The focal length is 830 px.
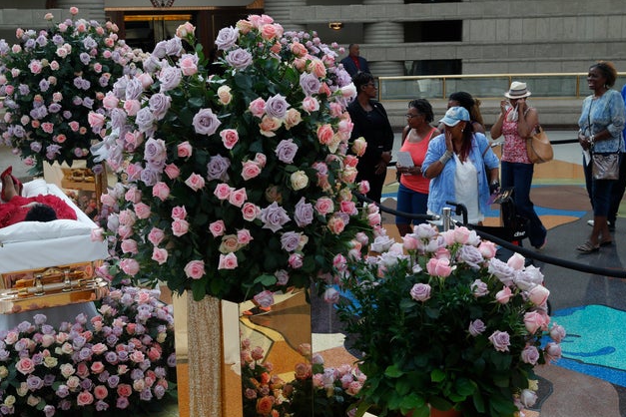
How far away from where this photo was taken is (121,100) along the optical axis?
3.21 meters

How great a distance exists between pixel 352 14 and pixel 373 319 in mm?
21400

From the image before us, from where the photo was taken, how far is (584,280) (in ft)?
21.7

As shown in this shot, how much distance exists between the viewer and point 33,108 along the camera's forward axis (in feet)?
23.1

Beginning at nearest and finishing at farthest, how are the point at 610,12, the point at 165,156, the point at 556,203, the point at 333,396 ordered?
1. the point at 165,156
2. the point at 333,396
3. the point at 556,203
4. the point at 610,12

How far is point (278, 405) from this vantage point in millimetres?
3325

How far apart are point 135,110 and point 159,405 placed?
2069 mm

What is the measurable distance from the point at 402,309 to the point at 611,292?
3.89 metres

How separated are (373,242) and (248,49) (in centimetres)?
94

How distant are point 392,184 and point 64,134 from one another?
5093mm

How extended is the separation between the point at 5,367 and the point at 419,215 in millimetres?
2531

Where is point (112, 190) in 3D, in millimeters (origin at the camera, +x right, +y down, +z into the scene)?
(-796, -73, 3268)

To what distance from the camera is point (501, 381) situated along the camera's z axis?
9.33 feet

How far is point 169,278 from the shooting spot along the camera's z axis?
3101 millimetres

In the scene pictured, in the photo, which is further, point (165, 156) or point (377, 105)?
point (377, 105)

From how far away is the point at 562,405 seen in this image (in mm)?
4344

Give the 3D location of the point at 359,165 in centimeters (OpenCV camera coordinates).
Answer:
(42, -39, 742)

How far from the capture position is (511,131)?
7183 millimetres

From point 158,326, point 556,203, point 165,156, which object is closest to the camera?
point 165,156

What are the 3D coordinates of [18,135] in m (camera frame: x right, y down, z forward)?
(-2.56, -0.64, 7.16)

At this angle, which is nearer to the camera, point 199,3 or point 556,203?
point 556,203

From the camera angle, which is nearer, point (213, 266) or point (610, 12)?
point (213, 266)

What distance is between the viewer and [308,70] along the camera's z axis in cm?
307
